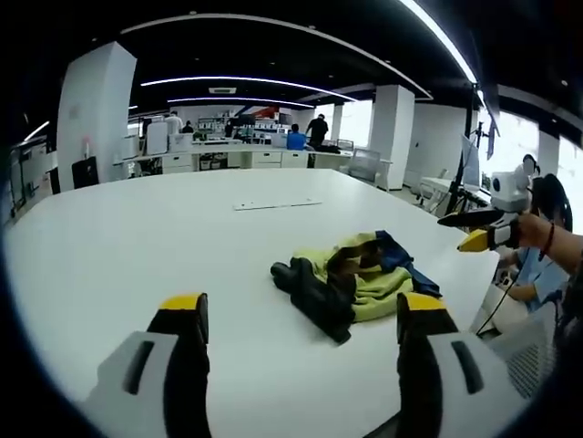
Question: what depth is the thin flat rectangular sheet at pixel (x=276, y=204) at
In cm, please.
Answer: Around 59.9 centimetres.

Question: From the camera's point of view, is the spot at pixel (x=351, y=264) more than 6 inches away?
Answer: Yep.

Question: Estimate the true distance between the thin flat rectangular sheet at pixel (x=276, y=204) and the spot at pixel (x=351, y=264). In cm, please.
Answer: Around 35.6 centimetres.

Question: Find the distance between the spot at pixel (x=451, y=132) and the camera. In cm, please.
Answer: Around 342.4 centimetres.

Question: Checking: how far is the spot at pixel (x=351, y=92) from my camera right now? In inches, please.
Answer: Around 199.9 inches.

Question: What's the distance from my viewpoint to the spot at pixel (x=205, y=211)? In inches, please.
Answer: Around 20.0 inches.

